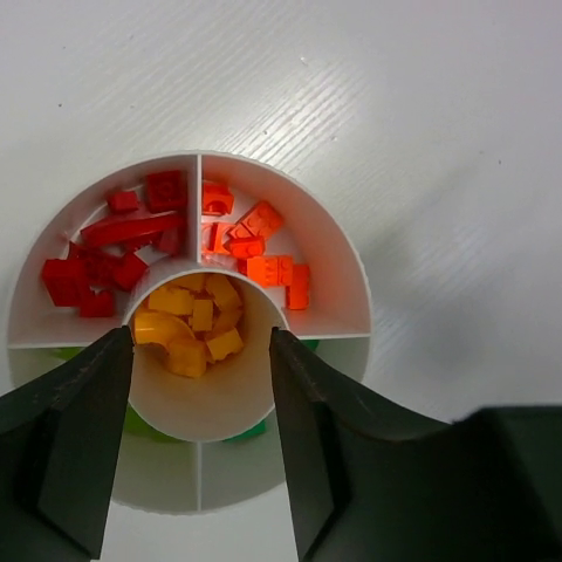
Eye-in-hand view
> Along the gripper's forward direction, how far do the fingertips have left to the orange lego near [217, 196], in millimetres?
91 millimetres.
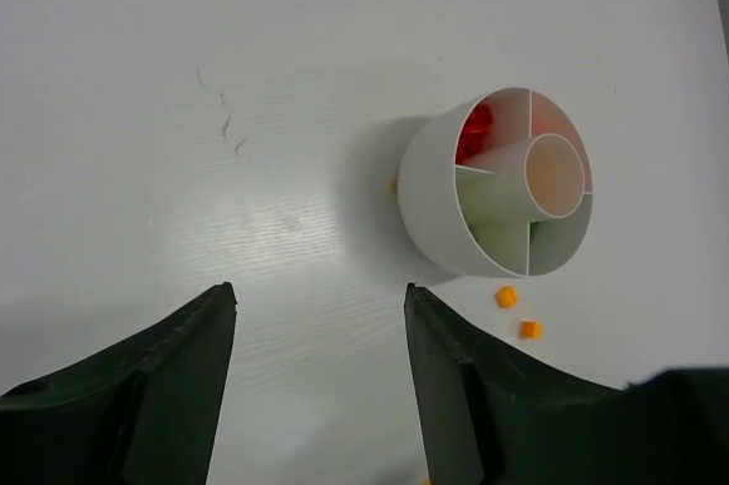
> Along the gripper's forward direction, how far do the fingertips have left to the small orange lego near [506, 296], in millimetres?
175 millimetres.
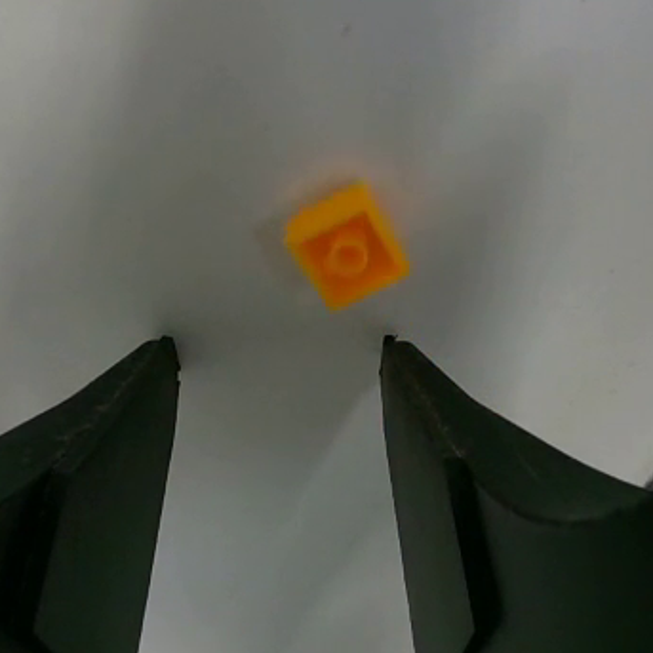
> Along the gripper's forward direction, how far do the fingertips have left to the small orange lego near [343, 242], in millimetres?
5 millimetres.
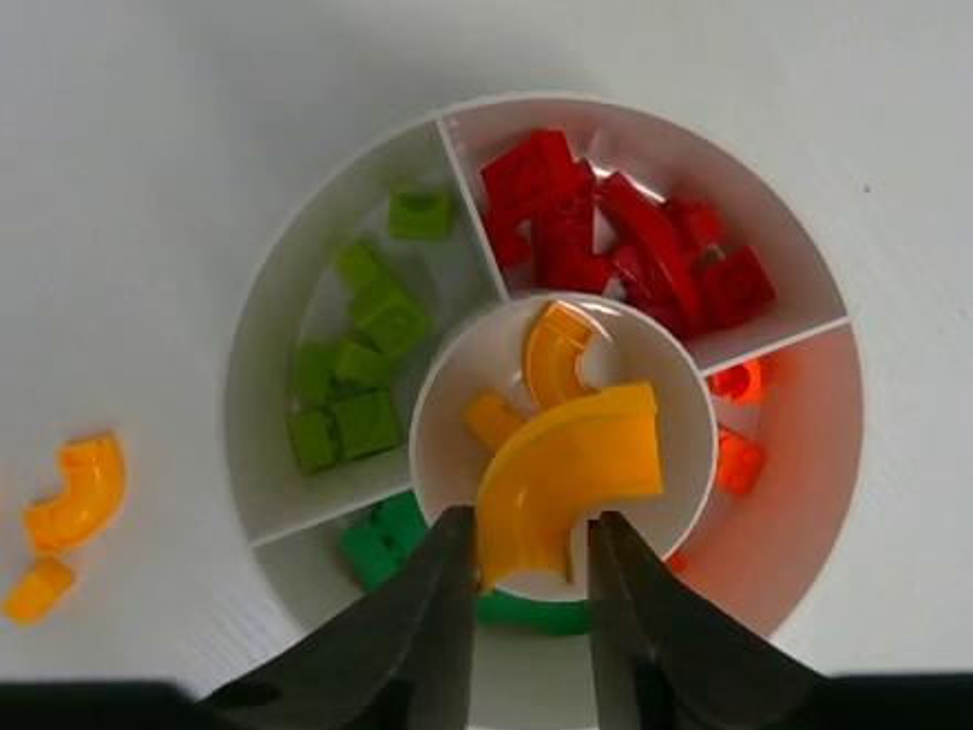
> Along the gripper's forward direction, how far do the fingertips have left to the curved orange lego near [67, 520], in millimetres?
71 millimetres.
